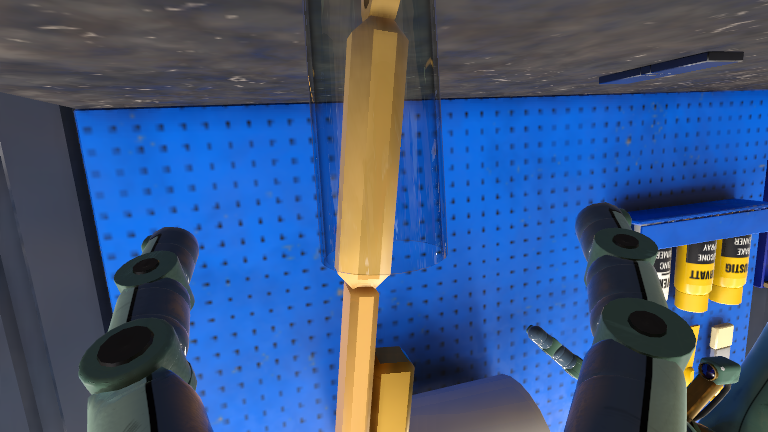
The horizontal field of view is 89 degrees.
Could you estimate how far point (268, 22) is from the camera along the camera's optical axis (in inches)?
8.92

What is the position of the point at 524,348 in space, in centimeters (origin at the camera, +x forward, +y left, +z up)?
(79.8, -28.8, -27.2)

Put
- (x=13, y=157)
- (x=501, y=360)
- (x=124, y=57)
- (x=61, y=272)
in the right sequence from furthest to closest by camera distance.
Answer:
(x=501, y=360) > (x=61, y=272) > (x=13, y=157) > (x=124, y=57)

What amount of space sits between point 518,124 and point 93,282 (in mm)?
752

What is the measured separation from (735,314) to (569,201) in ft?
1.953

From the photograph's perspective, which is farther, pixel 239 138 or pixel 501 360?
pixel 501 360

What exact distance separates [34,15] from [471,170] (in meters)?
0.608

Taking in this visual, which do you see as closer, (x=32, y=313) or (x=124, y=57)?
(x=124, y=57)

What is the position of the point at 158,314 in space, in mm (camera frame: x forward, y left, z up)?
(66, 38, -17)

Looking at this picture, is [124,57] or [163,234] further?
[124,57]

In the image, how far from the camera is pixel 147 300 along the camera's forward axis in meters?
0.067

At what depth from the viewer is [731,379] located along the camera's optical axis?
0.816 ft

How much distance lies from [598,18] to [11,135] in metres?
0.717

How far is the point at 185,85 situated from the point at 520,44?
332 mm

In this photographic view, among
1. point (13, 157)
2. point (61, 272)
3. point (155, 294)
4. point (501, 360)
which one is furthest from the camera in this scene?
point (501, 360)

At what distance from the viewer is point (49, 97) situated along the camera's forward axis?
1.413ft

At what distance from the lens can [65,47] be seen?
25.1 cm

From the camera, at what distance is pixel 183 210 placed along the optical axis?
0.585 metres

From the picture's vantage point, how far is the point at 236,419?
0.657 m

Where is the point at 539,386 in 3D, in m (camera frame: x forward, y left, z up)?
(0.824, -0.329, -0.361)

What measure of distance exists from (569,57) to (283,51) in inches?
10.82

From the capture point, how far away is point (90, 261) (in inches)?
23.24

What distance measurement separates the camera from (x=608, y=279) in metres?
0.066
